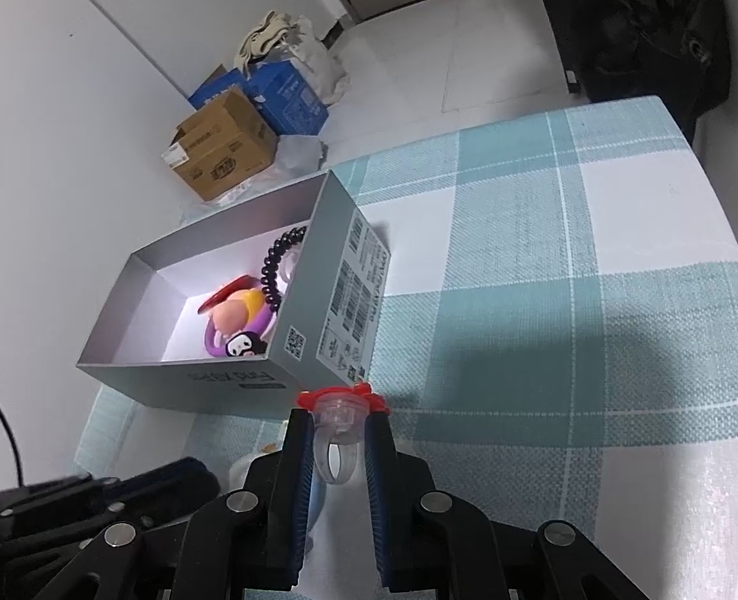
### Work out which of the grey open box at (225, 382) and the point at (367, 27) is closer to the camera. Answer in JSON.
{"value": "grey open box at (225, 382)"}

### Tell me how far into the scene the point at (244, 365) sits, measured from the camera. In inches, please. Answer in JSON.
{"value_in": 5.3}

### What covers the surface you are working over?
A teal and white checked tablecloth covers the table.

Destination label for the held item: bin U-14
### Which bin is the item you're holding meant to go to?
Bin U-14

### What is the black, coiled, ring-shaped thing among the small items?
It looks like a spiral hair tie.

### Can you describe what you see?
My gripper is holding a clear and red pacifier-like item over a checked tablecloth, beside an open grey box of small colourful things, with cardboard boxes on the floor behind.

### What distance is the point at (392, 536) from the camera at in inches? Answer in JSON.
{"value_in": 2.6}

